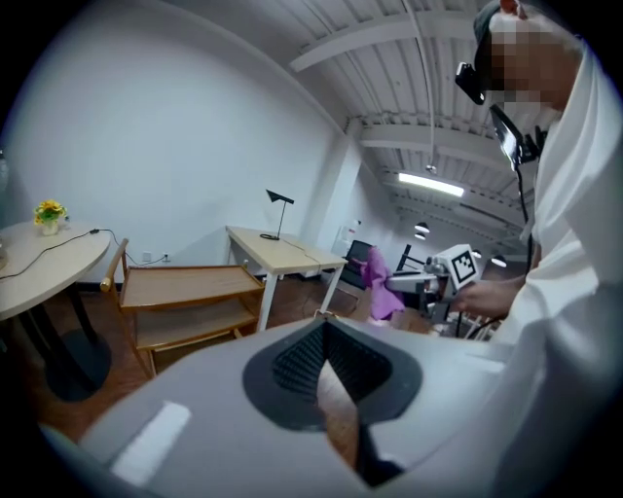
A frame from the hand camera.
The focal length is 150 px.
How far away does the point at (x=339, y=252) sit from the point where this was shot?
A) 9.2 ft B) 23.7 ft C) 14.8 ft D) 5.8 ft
A)
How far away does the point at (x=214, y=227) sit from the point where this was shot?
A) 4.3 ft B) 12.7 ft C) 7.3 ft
A)
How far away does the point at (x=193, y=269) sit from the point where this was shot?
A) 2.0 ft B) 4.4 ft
A)
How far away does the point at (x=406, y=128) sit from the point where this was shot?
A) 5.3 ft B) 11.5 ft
A)
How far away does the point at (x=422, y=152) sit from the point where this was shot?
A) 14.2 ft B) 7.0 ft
B)
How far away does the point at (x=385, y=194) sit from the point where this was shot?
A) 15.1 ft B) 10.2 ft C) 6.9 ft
A)
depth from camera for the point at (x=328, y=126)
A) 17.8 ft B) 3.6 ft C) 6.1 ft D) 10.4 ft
C)
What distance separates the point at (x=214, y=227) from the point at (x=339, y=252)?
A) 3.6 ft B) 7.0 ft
B)
